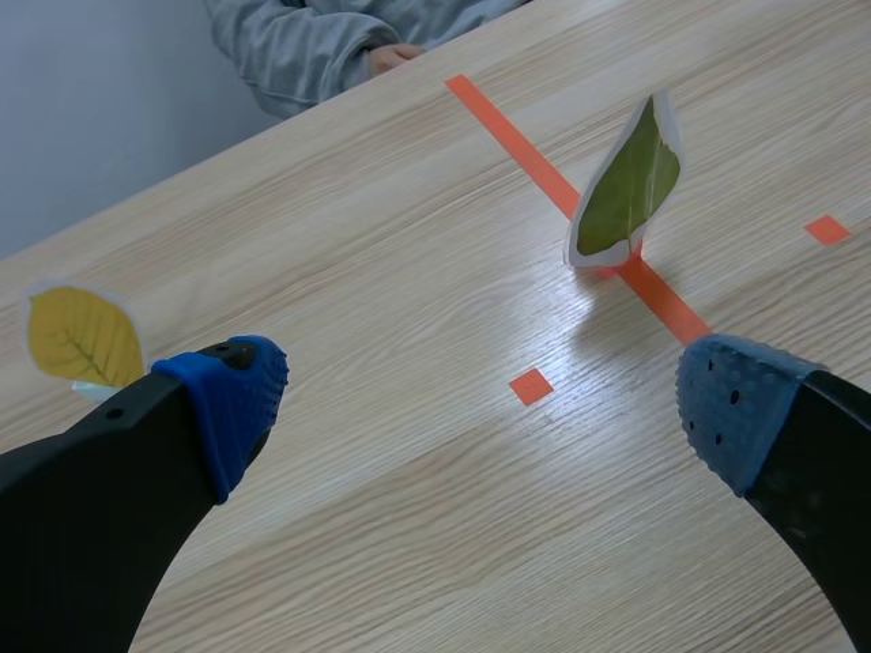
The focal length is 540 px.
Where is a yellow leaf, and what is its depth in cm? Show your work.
Location: (86, 339)
Endpoints: (85, 289), (85, 382)
Size in pixels = 382 − 289 = 93 px
Actual size ≈ 6.1 cm
Distance from the camera = focal length × actual size ÷ size in pixels = 540 × 6.1 ÷ 93 = 35.4 cm
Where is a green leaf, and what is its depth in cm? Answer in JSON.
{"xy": [629, 182], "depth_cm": 29.3}
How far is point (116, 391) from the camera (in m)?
0.365
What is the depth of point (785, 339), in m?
0.309
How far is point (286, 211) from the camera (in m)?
0.470
